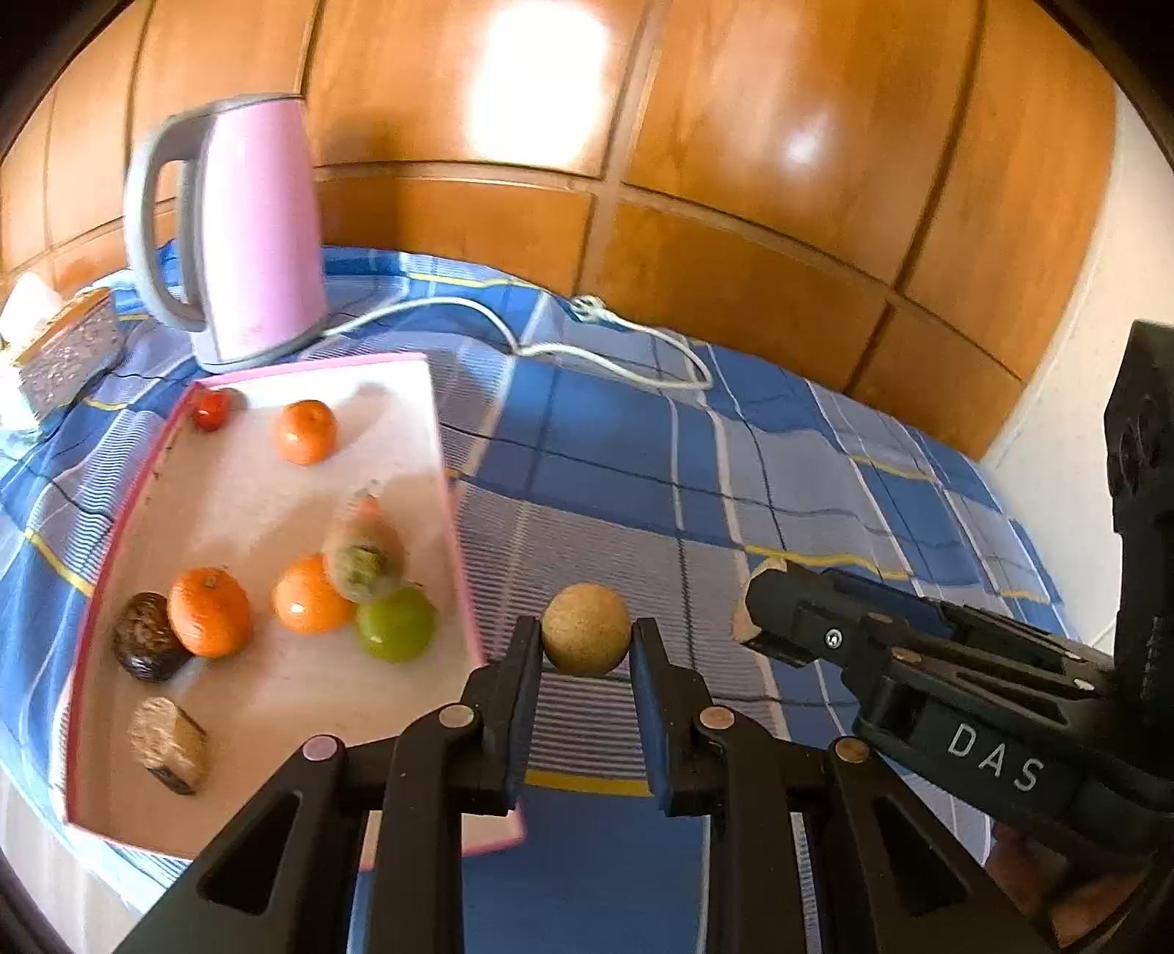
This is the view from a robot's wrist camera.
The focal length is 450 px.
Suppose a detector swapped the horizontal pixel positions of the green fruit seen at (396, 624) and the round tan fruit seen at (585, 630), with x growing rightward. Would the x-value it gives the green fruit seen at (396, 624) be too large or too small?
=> too large
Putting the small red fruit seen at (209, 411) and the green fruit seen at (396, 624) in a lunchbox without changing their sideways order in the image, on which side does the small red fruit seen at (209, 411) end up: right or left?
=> left
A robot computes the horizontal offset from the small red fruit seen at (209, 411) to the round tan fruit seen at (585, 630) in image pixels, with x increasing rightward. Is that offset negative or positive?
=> positive
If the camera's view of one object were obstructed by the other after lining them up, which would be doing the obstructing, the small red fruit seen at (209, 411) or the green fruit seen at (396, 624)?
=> the green fruit
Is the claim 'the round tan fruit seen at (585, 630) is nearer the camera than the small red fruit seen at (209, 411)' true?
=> yes
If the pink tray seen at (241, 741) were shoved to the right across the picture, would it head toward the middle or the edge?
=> the middle
